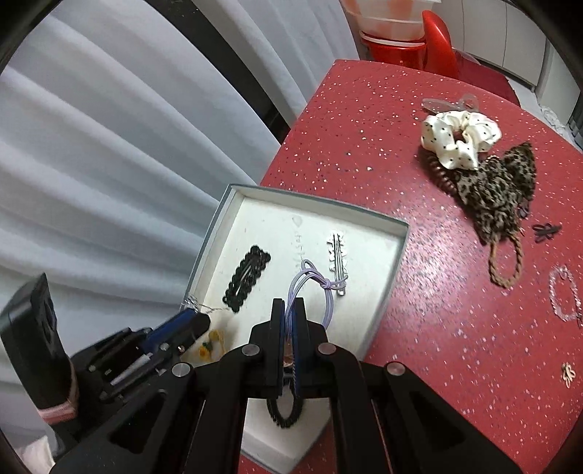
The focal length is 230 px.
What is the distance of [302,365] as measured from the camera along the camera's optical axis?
0.236 ft

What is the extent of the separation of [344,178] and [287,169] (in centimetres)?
7.9

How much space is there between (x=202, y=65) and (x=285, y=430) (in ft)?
1.780

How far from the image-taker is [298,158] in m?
0.283

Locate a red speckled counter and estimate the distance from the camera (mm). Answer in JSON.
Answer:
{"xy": [419, 292], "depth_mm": 184}

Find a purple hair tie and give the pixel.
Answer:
(310,288)

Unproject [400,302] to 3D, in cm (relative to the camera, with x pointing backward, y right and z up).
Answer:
(-18.9, 10.4, -6.1)

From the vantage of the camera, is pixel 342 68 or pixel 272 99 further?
pixel 272 99

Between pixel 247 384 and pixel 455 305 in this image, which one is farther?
pixel 455 305

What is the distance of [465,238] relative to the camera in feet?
0.583

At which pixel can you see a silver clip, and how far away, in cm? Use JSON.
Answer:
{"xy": [339, 263], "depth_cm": 21.8}

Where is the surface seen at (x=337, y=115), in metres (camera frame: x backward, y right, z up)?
(-0.283, 0.066, 0.174)

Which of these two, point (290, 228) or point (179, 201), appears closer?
point (290, 228)

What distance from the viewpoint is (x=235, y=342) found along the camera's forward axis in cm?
23.8

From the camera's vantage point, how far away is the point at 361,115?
268 millimetres

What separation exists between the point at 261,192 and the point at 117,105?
26.8 centimetres

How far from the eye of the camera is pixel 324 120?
11.39 inches

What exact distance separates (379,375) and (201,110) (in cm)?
43.7

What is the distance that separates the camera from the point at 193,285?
25.7cm

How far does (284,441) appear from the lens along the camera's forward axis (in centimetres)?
17.8
